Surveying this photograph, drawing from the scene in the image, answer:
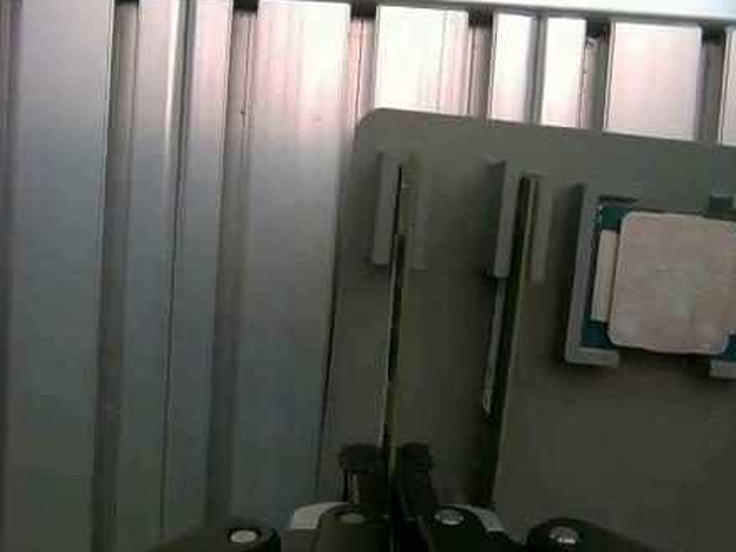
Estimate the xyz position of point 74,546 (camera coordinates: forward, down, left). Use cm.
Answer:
(23.1, 9.5, 10.3)

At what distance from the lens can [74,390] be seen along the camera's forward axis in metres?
0.226

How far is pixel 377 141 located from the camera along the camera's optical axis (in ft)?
0.711

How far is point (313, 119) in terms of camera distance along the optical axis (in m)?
0.221

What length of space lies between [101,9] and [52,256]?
86 mm

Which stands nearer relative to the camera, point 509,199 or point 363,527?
point 363,527

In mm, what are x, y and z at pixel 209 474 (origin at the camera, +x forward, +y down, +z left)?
(230, 69, 55)

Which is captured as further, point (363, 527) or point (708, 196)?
point (708, 196)

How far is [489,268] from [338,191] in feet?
0.187

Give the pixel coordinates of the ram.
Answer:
(397, 318)

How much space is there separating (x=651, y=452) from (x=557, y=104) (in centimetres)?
12.2

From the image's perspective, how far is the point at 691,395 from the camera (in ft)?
0.740

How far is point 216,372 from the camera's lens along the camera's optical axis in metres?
0.227

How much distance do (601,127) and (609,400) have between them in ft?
0.302

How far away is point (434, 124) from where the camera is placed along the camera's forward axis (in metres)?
0.216

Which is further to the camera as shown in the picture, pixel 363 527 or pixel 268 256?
pixel 268 256

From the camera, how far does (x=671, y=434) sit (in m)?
0.227

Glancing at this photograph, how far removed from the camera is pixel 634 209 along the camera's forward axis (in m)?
0.208
